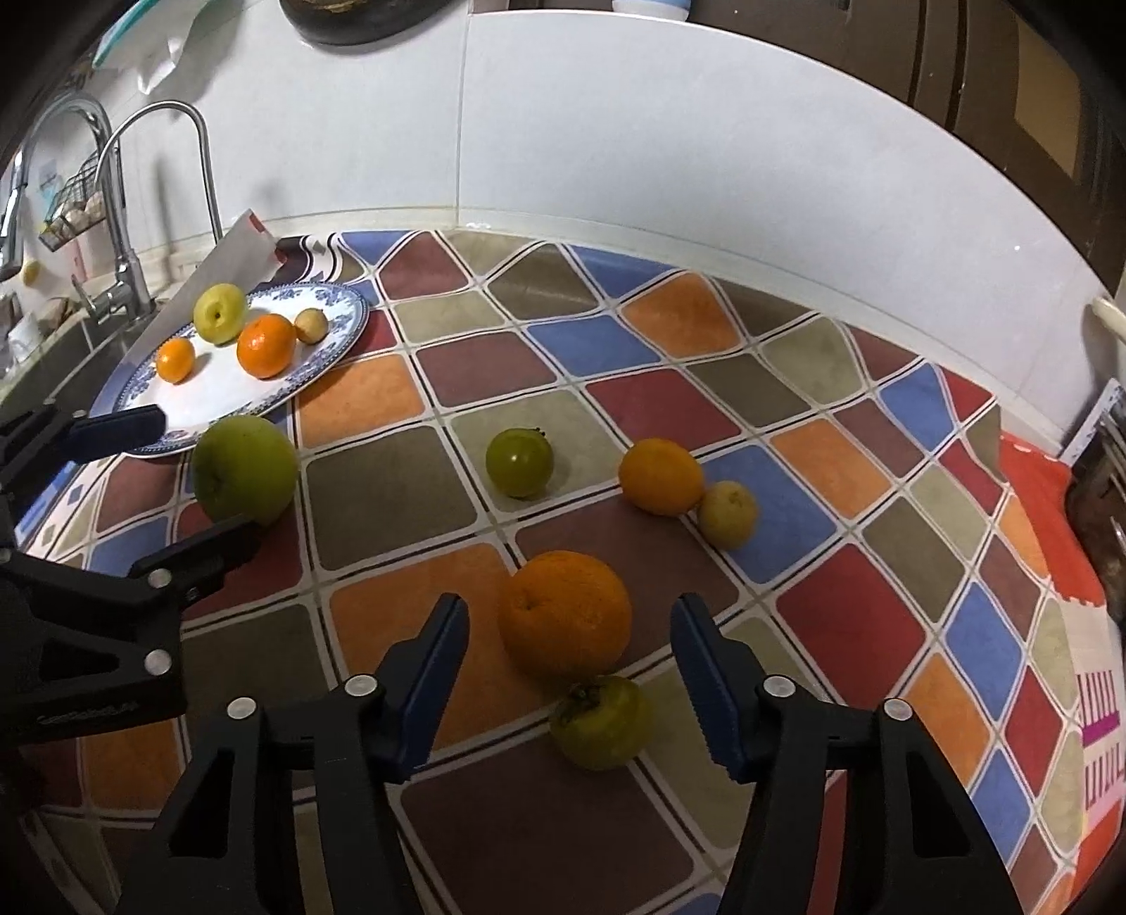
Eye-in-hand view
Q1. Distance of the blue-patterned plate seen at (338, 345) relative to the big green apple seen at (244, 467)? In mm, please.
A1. About 130 mm, straight-line.

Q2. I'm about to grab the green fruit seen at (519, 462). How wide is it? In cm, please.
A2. Approximately 2.8 cm.

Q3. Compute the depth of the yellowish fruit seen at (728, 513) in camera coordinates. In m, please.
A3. Approximately 0.158 m.

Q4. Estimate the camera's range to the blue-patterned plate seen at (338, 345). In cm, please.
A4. Approximately 23.0 cm.

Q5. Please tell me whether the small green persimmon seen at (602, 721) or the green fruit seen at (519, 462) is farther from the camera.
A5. My answer is the green fruit.

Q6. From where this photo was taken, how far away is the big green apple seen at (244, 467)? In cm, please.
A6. The depth is 12.9 cm.

